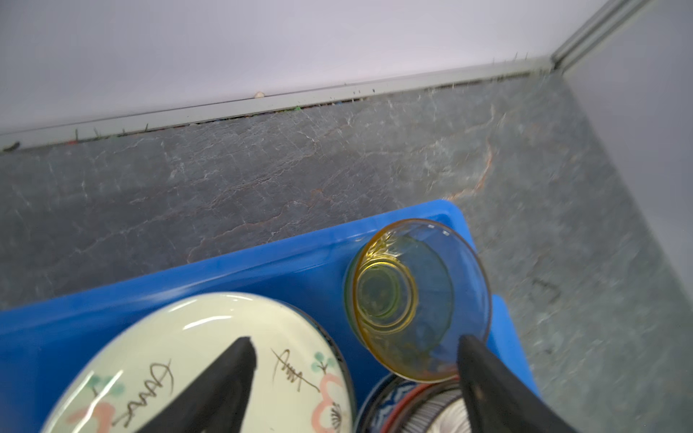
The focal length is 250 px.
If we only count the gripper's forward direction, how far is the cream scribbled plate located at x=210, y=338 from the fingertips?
Estimated 70 mm.

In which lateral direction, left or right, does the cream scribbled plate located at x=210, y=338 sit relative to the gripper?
The answer is left.

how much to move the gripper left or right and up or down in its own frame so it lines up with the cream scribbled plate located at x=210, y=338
You'd move 109 mm to the left and 81 mm down.

